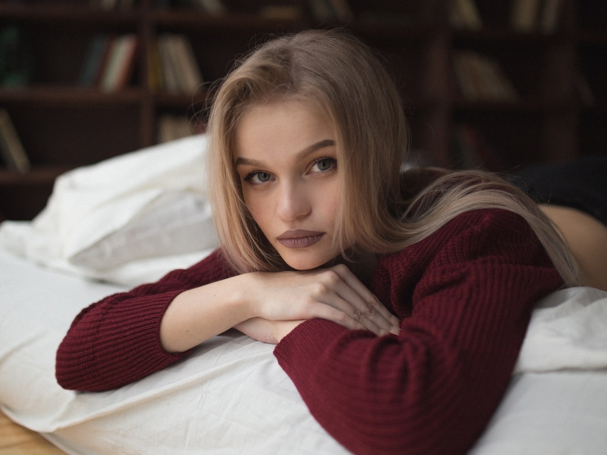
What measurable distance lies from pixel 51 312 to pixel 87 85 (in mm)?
1944

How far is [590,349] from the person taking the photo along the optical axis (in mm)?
605

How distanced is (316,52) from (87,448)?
2.26ft

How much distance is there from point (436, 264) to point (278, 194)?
0.71 feet

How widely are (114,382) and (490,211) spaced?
0.58 m

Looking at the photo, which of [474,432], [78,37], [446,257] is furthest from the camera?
[78,37]

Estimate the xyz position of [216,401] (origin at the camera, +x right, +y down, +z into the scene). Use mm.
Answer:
(-111, 222, 770)

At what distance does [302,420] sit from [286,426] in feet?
0.07

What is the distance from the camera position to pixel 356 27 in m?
2.90

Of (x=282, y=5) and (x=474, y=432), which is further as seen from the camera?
(x=282, y=5)

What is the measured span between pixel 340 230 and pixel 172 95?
7.26ft

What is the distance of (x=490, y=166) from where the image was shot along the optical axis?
124 inches

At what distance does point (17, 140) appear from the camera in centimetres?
278

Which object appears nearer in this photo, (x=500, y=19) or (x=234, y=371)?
(x=234, y=371)

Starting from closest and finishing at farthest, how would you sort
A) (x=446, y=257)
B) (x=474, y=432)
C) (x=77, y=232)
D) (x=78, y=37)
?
(x=474, y=432) → (x=446, y=257) → (x=77, y=232) → (x=78, y=37)

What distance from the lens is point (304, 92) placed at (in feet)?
2.40

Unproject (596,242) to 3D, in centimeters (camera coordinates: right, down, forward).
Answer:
(60, 3, 121)

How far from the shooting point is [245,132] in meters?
0.77

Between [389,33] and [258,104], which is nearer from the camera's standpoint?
[258,104]

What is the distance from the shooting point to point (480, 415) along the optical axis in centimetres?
60

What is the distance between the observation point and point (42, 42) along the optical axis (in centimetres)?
290

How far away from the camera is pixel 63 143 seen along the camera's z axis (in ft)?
9.83

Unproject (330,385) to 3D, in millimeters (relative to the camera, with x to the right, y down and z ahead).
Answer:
(29, 166, 632)
